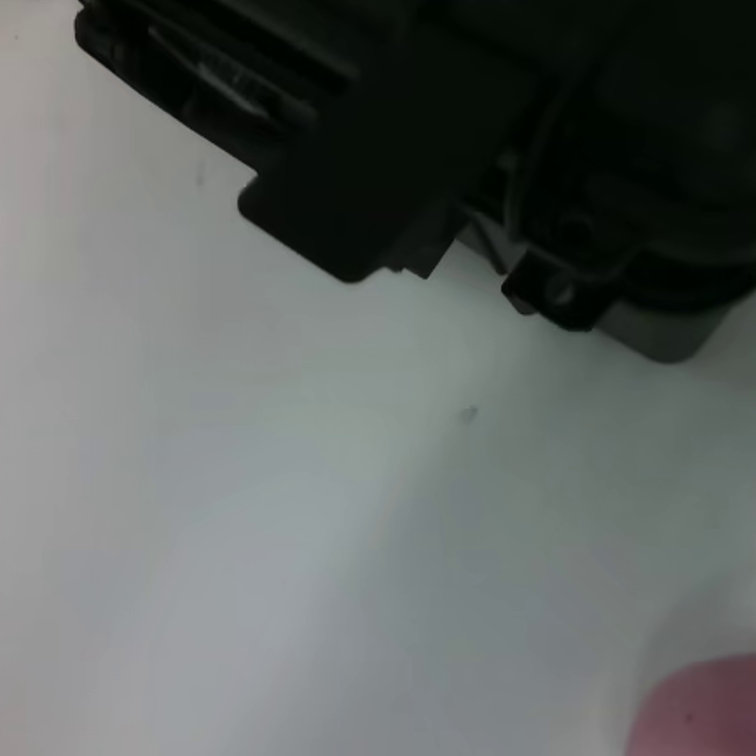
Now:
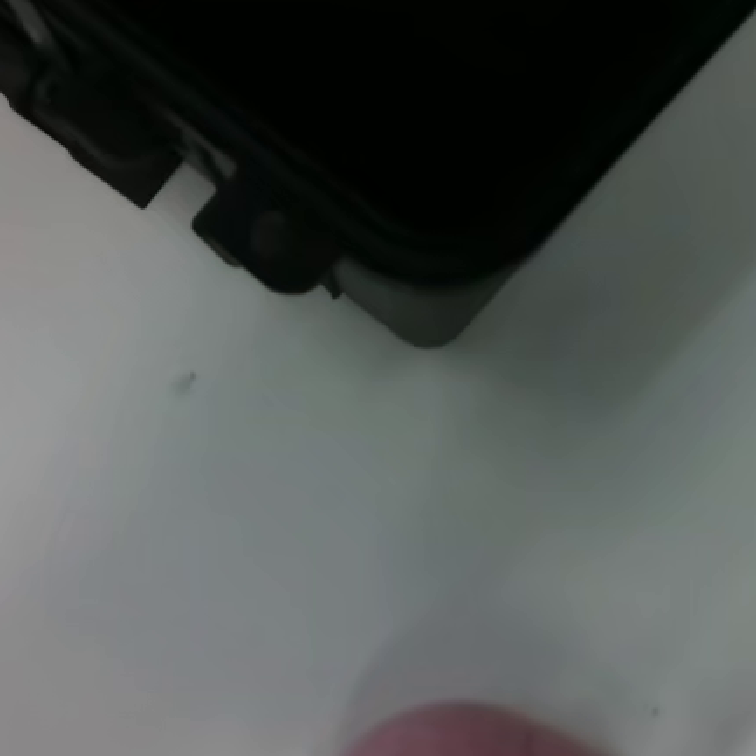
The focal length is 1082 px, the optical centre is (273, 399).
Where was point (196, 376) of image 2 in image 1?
[478, 406]
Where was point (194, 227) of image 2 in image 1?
[502, 288]
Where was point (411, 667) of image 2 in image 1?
[690, 627]
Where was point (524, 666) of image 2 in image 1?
out of view
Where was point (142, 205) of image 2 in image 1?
[424, 276]
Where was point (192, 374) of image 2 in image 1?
[475, 405]
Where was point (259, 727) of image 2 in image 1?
[565, 685]
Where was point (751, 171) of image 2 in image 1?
out of view
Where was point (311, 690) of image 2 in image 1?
[606, 652]
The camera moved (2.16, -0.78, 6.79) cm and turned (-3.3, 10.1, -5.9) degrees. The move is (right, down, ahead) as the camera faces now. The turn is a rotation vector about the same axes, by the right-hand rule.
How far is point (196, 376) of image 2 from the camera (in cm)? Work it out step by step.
In image 1: (478, 406)
Lens distortion: small
Without the rotation = (478, 406) rotated by (3.3, -10.1, 5.9) degrees = (287, 355)
Shift in x = 287 − 196 = 91 px
Pixels from centre = 287 − 273 = 14 px
Depth = (focal length × move right − pixels from centre × move ahead) ÷ shift = (1082 × 2.16 − 14 × 6.79) ÷ 91 = (2337.12 − 95.06) ÷ 91 = 2242.06 ÷ 91 = 24.6 cm
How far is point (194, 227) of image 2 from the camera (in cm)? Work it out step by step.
In image 1: (502, 288)
Lens distortion: small
Without the rotation = (502, 288) rotated by (3.3, -10.1, 5.9) degrees = (322, 242)
Shift in x = 322 − 194 = 128 px
Pixels from centre = 322 − 273 = 49 px
Depth = (focal length × move right − pixels from centre × move ahead) ÷ shift = (1082 × 2.16 − 49 × 6.79) ÷ 128 = (2337.12 − 332.71) ÷ 128 = 2004.41 ÷ 128 = 15.7 cm
